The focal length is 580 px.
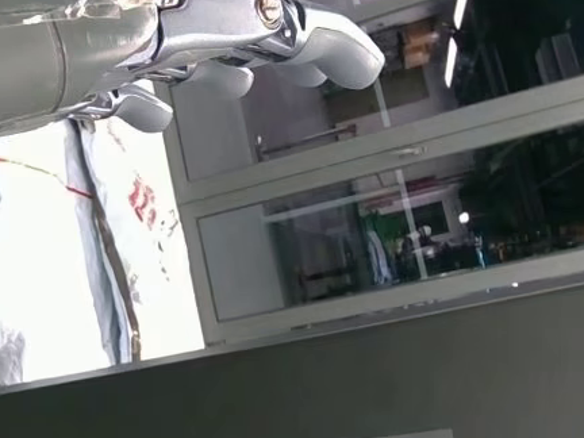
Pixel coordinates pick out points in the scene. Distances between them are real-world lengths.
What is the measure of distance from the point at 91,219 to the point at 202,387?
28.2 centimetres

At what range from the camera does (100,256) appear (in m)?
0.516

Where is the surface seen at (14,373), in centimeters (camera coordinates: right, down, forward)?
(-18.6, 10.4, 37.1)

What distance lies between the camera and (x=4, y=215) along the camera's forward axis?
410 mm

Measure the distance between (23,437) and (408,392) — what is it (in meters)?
0.206

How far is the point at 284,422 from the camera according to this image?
0.886 feet

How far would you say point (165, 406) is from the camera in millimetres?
284

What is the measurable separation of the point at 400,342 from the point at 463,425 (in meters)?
0.042

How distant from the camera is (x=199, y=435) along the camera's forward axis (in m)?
0.279

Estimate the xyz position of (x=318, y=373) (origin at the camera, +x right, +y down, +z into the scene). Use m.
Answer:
(0.011, 0.071, 0.267)

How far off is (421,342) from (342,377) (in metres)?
0.038

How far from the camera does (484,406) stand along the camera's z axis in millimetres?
251

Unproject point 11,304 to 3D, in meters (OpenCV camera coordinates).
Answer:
(-0.198, 0.061, 0.392)

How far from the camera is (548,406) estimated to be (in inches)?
9.67

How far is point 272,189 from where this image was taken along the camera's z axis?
253.9 centimetres

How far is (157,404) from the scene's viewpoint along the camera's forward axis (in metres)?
0.285

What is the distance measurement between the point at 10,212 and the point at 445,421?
33.1cm
